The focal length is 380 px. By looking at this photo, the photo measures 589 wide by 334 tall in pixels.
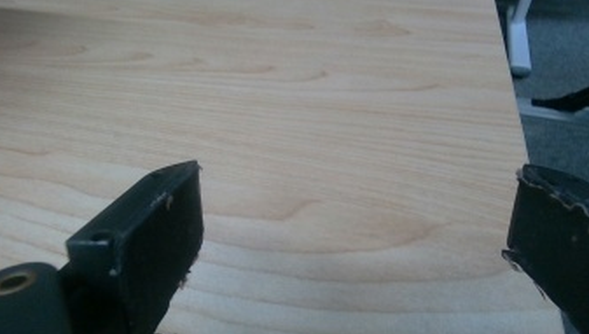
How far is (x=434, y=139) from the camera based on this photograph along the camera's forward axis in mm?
183

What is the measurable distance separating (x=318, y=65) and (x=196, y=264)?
146 millimetres

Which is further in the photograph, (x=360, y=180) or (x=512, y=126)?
(x=512, y=126)

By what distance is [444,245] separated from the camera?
14.1 centimetres

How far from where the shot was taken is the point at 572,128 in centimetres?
115.4

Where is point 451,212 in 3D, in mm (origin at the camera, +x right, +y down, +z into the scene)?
(64, 19, 151)

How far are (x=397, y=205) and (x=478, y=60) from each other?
5.26 inches

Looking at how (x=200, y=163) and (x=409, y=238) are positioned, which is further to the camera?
(x=200, y=163)

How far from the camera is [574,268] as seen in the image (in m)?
0.070

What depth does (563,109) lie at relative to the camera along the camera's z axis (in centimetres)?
118.9

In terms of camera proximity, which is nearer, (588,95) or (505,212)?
(505,212)

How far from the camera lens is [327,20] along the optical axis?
280 mm

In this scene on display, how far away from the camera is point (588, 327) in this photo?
0.221ft

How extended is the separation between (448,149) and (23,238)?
186mm

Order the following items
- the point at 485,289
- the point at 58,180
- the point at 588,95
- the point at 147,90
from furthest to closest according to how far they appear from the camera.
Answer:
the point at 588,95 > the point at 147,90 > the point at 58,180 > the point at 485,289

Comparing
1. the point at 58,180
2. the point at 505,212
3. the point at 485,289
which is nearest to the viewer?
the point at 485,289

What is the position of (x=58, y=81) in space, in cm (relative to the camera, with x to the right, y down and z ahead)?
(-14.4, -5.2, 24.0)

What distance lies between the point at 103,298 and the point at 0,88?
0.775 ft

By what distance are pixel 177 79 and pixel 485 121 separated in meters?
0.177

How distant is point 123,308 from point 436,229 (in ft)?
0.383

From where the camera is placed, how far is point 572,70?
127.2cm

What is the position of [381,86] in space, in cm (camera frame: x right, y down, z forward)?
(5.1, -4.6, 21.7)

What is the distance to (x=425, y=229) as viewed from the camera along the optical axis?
14.6 cm
